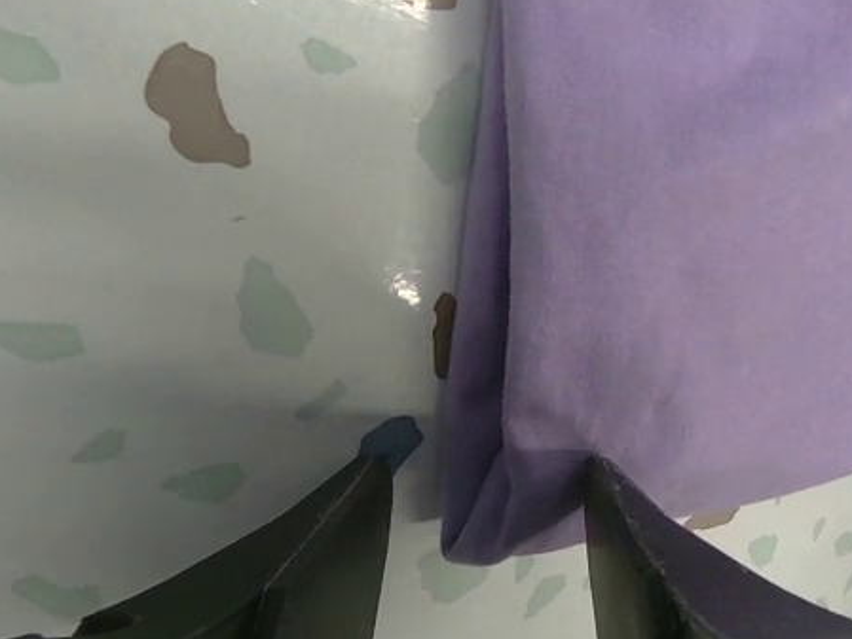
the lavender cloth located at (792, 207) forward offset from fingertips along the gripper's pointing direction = 5.8 centimeters
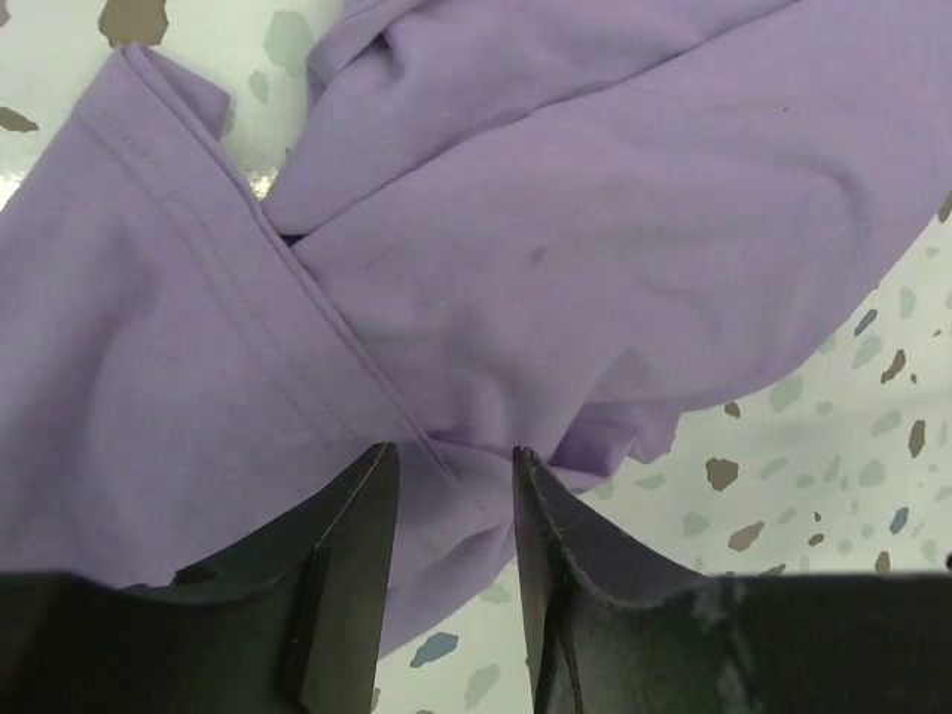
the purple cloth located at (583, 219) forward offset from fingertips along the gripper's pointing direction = 5.7 centimeters
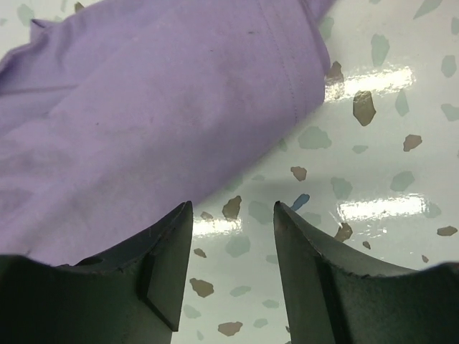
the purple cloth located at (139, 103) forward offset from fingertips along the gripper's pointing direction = 6.2 centimeters
